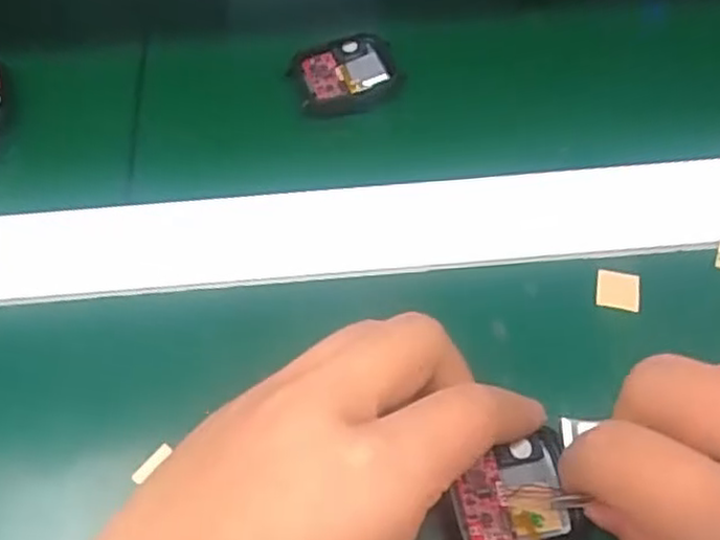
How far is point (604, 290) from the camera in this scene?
0.884 feet

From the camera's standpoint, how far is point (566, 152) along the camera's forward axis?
1207mm

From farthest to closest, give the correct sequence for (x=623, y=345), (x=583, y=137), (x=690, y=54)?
(x=583, y=137) > (x=690, y=54) > (x=623, y=345)

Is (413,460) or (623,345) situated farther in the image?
(623,345)

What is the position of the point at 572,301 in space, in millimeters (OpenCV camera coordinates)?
(78, 12, 268)

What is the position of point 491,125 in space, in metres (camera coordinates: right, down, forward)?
(0.228, -0.252, 1.269)

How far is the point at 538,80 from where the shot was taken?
1.23 m

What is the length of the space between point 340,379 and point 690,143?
103.4 cm

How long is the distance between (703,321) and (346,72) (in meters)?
0.18

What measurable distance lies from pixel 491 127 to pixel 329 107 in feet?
3.27

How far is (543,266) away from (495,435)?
3.78 inches

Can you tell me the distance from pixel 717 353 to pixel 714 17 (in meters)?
0.95

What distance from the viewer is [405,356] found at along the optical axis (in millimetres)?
196

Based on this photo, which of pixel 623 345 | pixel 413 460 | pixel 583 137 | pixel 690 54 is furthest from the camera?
pixel 583 137

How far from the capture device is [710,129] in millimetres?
1046

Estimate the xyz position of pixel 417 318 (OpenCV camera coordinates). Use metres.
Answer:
(0.016, 0.014, 0.209)

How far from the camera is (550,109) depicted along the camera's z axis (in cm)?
122.2

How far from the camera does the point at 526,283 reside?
272 mm

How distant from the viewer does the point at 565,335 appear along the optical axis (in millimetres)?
262

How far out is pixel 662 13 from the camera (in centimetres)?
110.5

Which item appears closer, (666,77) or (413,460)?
(413,460)

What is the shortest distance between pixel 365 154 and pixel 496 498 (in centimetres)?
109.7
